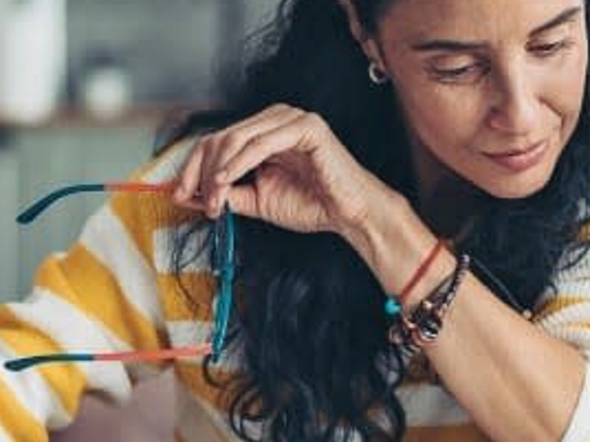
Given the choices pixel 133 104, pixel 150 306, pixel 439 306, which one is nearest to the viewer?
pixel 439 306

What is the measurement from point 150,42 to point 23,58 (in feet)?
1.68

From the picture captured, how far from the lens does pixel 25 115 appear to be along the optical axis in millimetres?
4258

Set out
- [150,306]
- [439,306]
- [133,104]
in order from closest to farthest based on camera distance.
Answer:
[439,306], [150,306], [133,104]

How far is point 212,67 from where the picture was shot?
461cm

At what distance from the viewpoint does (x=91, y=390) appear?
4.33 ft

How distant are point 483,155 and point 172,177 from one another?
0.26 meters

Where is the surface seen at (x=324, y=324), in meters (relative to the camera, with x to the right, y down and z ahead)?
(0.02, 0.07, 1.23)

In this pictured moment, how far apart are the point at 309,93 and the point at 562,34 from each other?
0.85ft

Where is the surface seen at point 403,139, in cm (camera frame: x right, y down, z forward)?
(9, -7, 135)

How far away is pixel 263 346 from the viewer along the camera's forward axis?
1241 millimetres

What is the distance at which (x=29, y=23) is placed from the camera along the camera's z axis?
432 cm

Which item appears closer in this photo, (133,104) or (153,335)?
(153,335)

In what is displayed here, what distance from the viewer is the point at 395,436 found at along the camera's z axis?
1246 mm

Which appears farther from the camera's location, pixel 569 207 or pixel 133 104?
pixel 133 104

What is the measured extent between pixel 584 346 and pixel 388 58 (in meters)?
0.26

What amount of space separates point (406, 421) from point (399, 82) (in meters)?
0.25

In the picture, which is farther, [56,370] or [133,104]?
[133,104]

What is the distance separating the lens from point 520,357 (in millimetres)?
1068

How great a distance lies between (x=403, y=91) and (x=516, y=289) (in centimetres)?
17

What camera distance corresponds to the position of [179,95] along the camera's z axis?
4.72m

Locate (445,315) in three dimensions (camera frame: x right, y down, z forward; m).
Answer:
(0.10, 0.06, 1.09)

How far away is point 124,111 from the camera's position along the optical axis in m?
4.24
